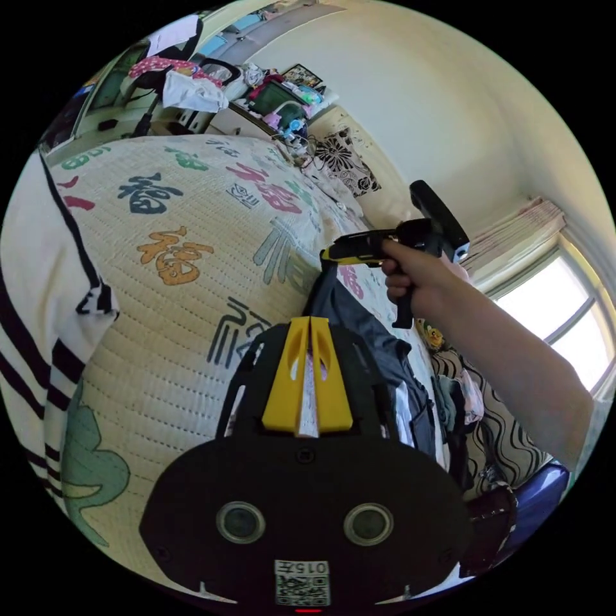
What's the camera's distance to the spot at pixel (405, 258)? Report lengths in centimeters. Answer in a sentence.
The spot at pixel (405, 258) has a depth from the camera of 17.6 centimeters.
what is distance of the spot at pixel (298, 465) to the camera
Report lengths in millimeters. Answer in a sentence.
The spot at pixel (298, 465) is at a depth of 43 millimeters.
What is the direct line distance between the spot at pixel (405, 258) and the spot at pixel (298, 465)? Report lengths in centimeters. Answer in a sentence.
A string stretched from the spot at pixel (405, 258) to the spot at pixel (298, 465) would measure 20.1 centimeters.
